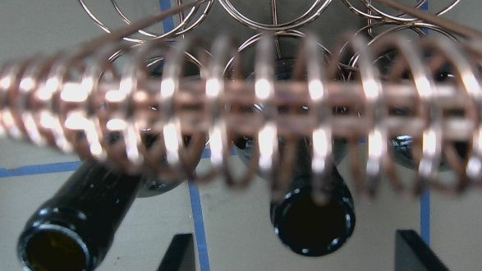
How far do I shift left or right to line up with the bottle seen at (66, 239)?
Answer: 0.077 m to the left
